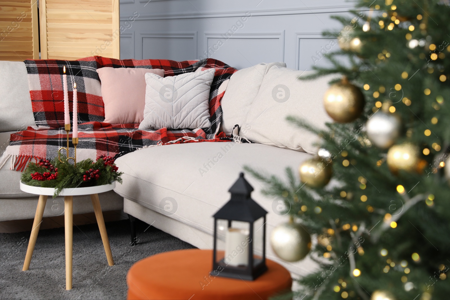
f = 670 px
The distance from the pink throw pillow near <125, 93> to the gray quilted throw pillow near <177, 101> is 1 ft.
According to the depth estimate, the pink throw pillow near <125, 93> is 14 ft from the camera.
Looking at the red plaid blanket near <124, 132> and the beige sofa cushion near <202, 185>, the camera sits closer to the beige sofa cushion.
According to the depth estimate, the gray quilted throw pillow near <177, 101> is 13 ft from the camera.
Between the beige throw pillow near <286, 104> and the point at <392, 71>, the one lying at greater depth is the beige throw pillow near <286, 104>.
